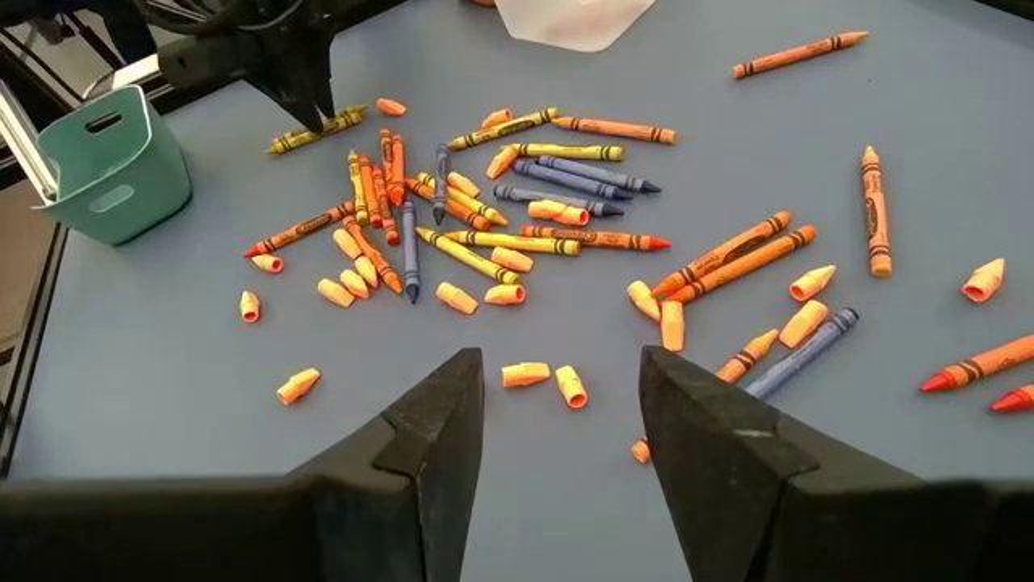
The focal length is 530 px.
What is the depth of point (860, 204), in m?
0.290
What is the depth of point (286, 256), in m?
0.387
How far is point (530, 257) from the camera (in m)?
0.327
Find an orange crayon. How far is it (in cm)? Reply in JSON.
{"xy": [787, 243], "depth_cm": 27.9}
